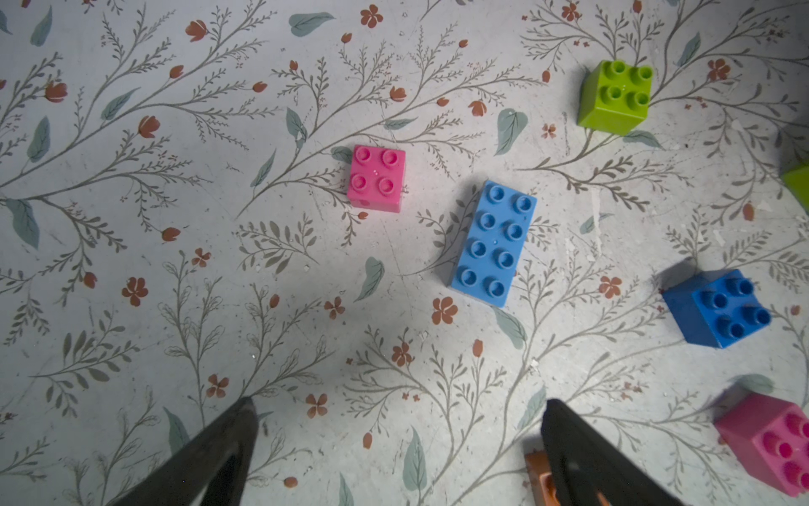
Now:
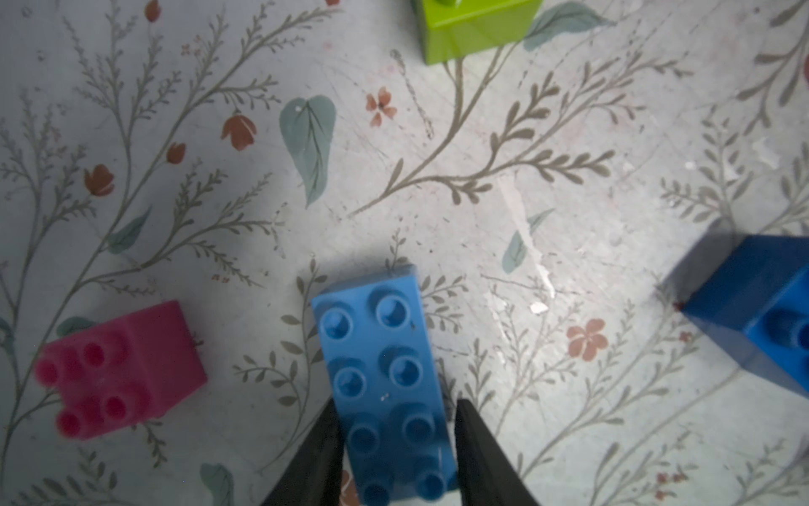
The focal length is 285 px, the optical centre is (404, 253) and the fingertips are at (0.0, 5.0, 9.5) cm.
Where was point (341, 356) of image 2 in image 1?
[487, 211]
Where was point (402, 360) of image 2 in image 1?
[516, 225]
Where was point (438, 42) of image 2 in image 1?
[591, 116]
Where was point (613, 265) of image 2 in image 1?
[634, 255]
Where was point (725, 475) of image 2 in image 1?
[662, 399]
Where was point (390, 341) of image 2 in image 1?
[513, 218]
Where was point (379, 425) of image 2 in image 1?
[488, 249]
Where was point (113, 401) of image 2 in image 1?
[388, 181]
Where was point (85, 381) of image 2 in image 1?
[379, 166]
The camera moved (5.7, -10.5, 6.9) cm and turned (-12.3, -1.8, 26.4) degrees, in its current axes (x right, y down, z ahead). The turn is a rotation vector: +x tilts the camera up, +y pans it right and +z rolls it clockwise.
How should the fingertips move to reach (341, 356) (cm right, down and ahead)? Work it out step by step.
Match in image 1: (487, 211)
Lens distortion: small
Without the rotation = (487, 211) rotated by (12.3, 1.8, -26.4) degrees = (459, 109)
Shift in y = 109 - 356 = -247 px
Pixels from centre = 109 - 253 = -144 px
Depth = (focal length * move down - pixels from centre * move ahead) / shift = (285 * (-10.5) - (-144) * 6.9) / (-247) = (-2992.5 - (-993.6)) / (-247) = -1998.9 / (-247) = 8.1 cm
Right of the camera ~ -1.8 cm
Down from the camera ~ 2.7 cm
From the fingertips = (right, down, depth) - fingertips = (-1.8, 2.7, 8.1) - (0.0, 5.0, 9.5) = (-1.8, -2.3, -1.4) cm
Between the fingers? no
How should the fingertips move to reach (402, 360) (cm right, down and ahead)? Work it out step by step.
Match in image 1: (516, 225)
Lens distortion: small
Without the rotation = (516, 225) rotated by (12.3, 1.8, -26.4) degrees = (493, 108)
Shift in y = 108 - 360 = -252 px
Pixels from centre = 108 - 253 = -145 px
Depth = (focal length * move down - pixels from centre * move ahead) / shift = (285 * (-10.5) - (-145) * 6.9) / (-252) = (-2992.5 - (-1000.5)) / (-252) = -1992 / (-252) = 7.9 cm
Right of the camera ~ -0.1 cm
Down from the camera ~ 2.8 cm
From the fingertips = (right, down, depth) - fingertips = (-0.1, 2.8, 7.9) - (0.0, 5.0, 9.5) = (-0.1, -2.2, -1.6) cm
Between the fingers? no
